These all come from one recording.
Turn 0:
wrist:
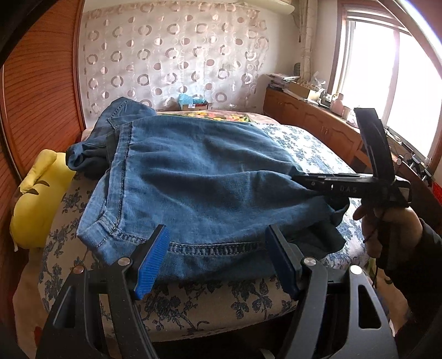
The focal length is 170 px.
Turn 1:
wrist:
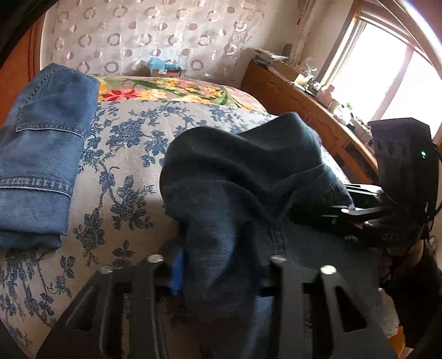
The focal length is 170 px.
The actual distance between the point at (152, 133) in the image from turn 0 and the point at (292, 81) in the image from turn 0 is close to 2.04m.
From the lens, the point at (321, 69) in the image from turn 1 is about 1.28m away.
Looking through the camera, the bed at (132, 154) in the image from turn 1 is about 0.18m away.
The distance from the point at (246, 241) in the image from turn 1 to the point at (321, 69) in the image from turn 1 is 2.09m.
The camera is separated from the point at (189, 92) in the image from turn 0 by 1.81m.
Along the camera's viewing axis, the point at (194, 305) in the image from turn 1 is 0.08m out.
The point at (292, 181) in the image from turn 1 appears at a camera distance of 0.13m.
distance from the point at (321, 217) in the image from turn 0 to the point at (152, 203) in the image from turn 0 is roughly 0.17m
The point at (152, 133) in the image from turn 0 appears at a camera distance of 0.22m.
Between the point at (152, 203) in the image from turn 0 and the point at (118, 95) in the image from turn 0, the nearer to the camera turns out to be the point at (152, 203) in the image from turn 0.
